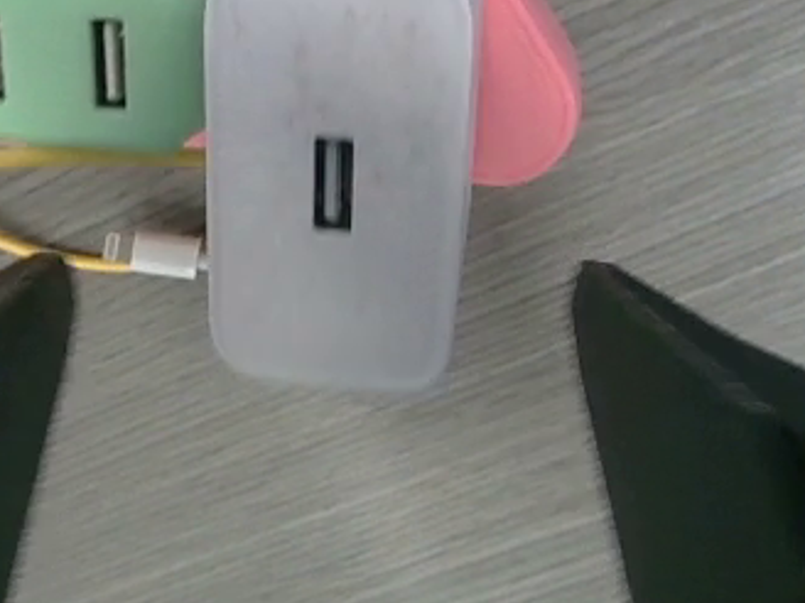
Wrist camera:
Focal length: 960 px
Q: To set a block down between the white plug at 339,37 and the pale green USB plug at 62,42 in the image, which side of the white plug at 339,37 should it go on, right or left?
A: left
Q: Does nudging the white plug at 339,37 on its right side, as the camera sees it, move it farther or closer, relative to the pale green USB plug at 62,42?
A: closer
